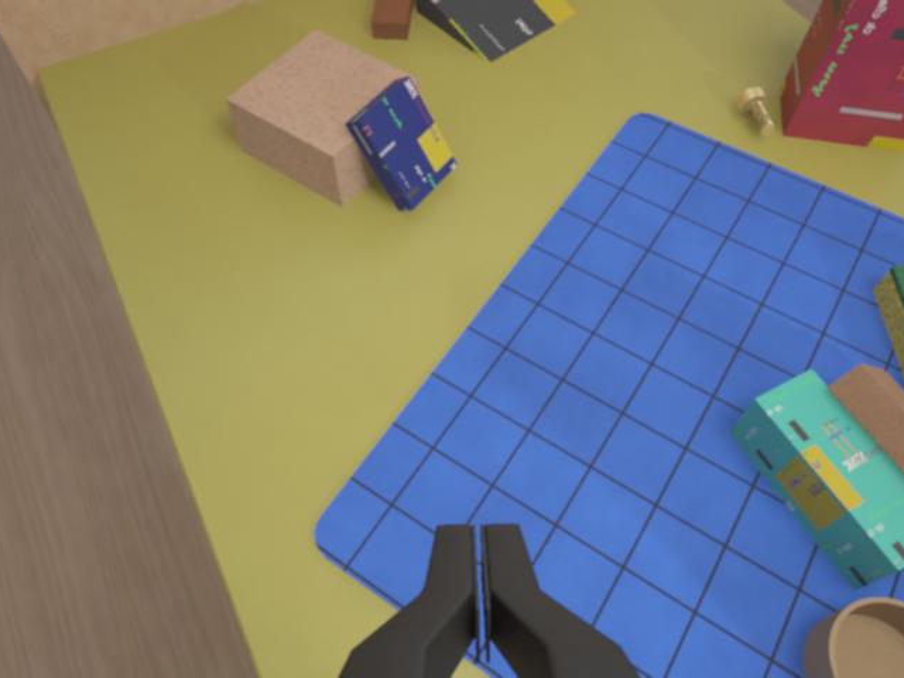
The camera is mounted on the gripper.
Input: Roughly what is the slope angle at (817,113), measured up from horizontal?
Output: 90°.
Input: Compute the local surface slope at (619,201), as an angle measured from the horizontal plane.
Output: 0°.
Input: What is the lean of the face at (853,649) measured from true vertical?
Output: 90°.
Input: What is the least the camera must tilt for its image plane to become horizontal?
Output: 32°.
